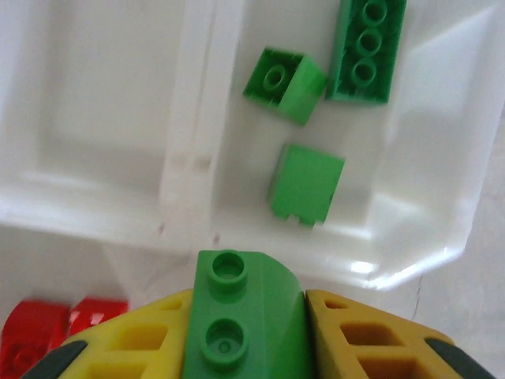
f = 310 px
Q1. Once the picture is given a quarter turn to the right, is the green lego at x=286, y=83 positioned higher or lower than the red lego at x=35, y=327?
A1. Lower

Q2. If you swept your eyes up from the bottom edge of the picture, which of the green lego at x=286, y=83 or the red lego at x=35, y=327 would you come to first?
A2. The red lego

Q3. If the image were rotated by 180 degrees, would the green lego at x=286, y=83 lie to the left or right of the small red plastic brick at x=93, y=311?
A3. Left

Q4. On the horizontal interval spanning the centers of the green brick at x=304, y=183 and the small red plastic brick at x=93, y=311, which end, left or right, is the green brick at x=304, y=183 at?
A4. Right

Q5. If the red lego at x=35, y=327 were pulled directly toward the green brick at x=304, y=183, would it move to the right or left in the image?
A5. Right

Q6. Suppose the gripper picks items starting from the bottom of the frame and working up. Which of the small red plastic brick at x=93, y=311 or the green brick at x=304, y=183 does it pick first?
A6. The small red plastic brick

